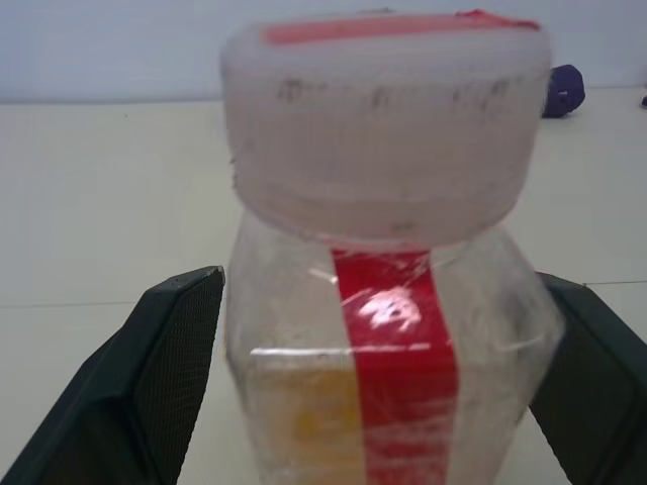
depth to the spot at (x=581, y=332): 69 mm
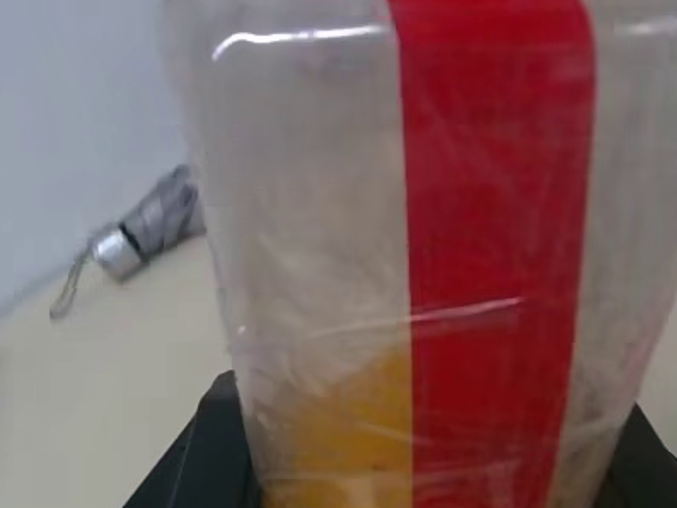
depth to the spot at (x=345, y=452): 59 mm
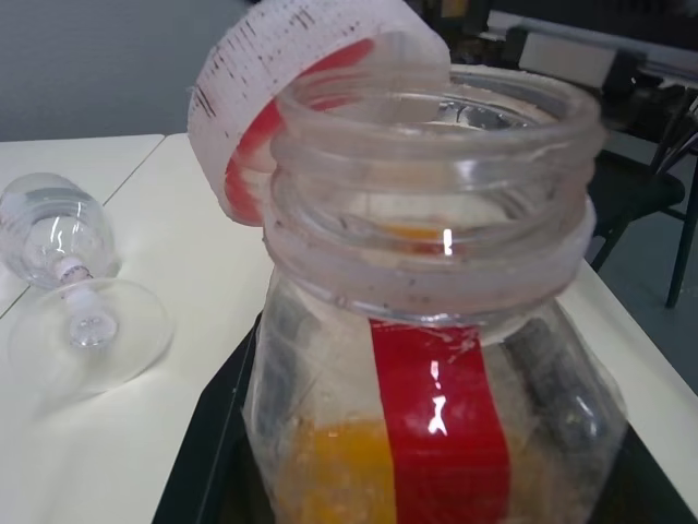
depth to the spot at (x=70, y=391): 232 mm
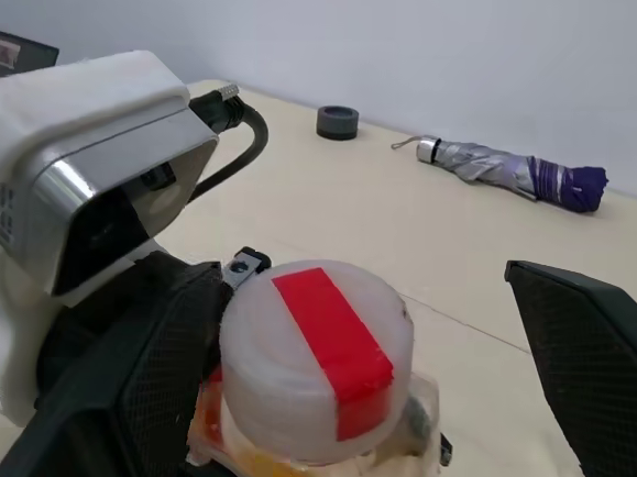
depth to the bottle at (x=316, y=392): 79 mm
